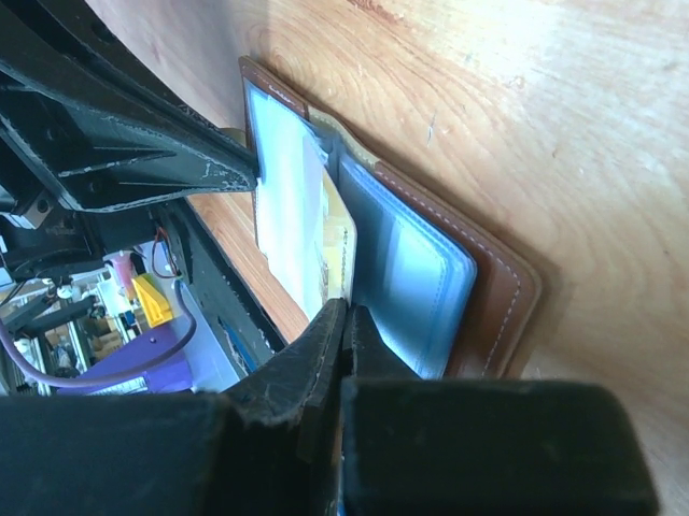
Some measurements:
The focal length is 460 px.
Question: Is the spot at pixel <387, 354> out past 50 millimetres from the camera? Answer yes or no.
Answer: yes

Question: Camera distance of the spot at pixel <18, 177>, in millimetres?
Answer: approx. 200 millimetres

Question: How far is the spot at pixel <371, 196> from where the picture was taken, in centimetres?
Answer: approx. 13.4 centimetres

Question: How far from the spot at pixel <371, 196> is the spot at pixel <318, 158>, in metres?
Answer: approx. 0.027 metres

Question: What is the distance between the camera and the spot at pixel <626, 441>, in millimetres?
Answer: approx. 31 millimetres

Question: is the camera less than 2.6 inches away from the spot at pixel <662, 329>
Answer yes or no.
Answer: no

